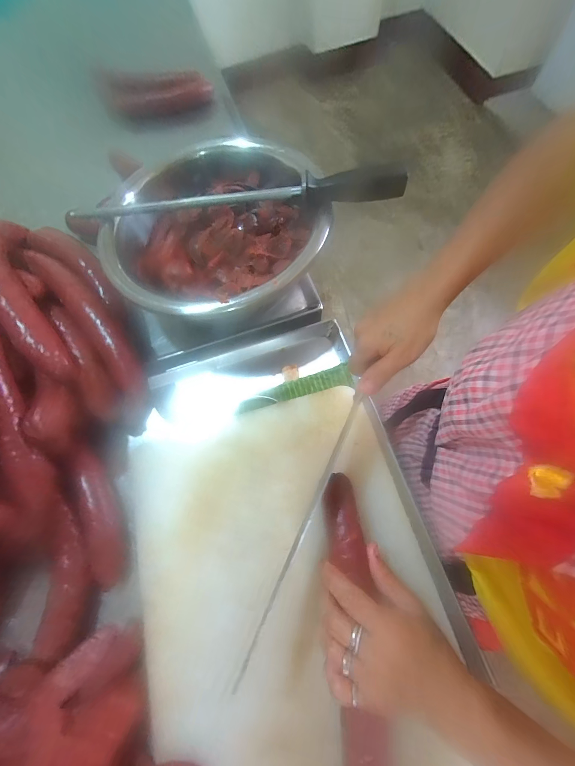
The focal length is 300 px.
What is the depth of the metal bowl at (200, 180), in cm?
38.7
